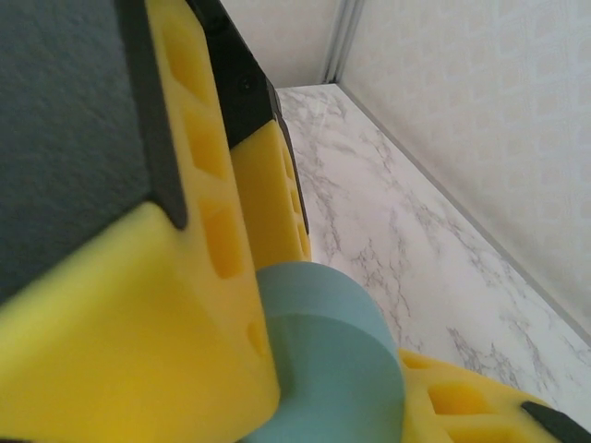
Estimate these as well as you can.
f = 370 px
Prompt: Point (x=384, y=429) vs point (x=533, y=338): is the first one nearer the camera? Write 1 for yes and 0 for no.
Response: 1

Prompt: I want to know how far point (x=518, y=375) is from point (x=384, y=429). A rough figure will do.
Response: around 45 cm

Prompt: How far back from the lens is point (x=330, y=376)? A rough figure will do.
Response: around 6 cm

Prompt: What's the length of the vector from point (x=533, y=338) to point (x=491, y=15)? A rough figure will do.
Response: around 44 cm

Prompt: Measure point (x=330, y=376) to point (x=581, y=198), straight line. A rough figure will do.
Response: around 55 cm

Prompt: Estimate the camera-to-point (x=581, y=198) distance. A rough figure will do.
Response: around 47 cm

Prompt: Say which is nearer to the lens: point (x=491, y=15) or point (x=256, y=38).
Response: point (x=491, y=15)

